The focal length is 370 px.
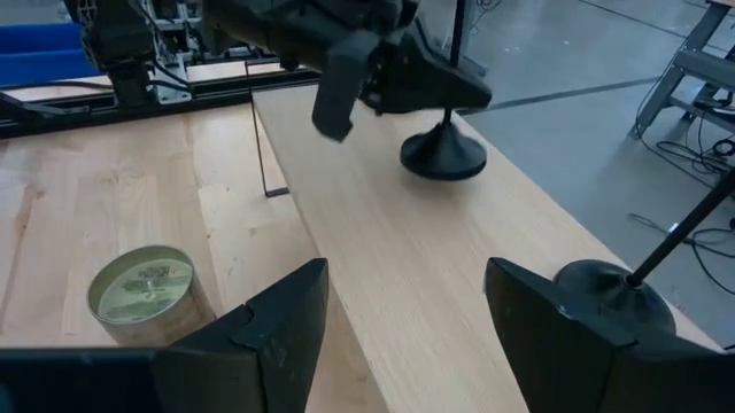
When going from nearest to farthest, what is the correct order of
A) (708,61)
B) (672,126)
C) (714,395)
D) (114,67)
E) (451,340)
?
(714,395) < (451,340) < (114,67) < (708,61) < (672,126)

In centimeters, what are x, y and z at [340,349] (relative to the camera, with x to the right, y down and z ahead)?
(-2.7, 13.7, 35.9)

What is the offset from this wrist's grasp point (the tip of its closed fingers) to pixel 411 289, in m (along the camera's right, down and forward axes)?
(0.018, 0.034, 0.131)

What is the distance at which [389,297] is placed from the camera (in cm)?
23.5

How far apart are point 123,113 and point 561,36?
4.257 meters

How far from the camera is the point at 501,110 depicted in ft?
8.329

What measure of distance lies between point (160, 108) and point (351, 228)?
20.15 inches

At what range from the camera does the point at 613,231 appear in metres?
1.727

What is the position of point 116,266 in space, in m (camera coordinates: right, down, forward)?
(-0.206, 0.048, 0.301)

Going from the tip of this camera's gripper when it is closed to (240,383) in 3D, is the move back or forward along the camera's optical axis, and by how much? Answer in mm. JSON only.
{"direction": "back", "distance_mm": 57}

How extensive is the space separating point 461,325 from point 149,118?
0.615 meters

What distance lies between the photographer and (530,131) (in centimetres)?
235.4

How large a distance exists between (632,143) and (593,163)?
44.0cm

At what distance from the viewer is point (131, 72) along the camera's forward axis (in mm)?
574

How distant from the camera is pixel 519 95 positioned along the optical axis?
8.901ft

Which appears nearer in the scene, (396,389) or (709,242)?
(396,389)

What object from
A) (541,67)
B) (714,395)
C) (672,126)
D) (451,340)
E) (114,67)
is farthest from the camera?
(541,67)

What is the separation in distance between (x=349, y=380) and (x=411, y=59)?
277 mm

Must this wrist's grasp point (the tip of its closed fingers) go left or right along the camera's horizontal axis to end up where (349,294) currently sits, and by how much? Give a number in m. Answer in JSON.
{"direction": "left", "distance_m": 0.022}

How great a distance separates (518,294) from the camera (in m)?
0.086

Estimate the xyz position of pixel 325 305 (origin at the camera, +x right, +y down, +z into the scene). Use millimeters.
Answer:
(-12, 26, 101)

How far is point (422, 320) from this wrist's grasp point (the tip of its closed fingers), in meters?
0.127

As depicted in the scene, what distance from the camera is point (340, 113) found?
20.3 centimetres

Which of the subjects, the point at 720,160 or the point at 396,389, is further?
the point at 720,160

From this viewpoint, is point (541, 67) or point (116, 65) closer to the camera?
point (116, 65)

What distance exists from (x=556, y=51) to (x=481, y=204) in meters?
3.830

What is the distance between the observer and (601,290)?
22.0 centimetres
